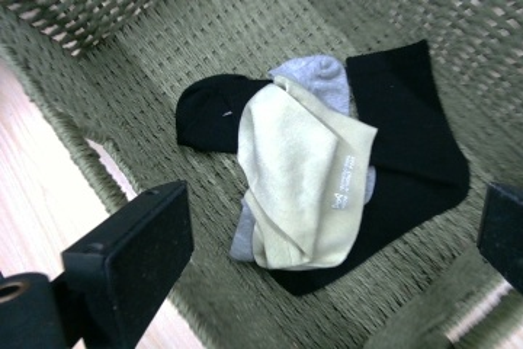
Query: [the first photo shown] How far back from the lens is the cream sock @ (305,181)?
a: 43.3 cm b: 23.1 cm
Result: b
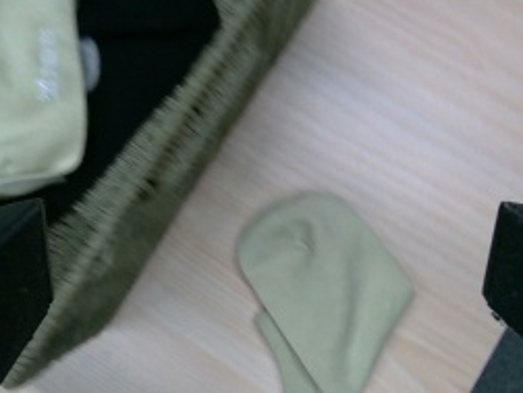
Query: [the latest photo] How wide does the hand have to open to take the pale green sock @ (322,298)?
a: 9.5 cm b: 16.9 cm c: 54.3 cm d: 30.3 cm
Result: a
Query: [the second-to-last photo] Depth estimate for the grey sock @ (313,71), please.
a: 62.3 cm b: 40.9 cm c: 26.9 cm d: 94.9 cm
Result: c
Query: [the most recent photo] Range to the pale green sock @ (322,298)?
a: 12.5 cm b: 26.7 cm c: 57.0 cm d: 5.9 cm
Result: b
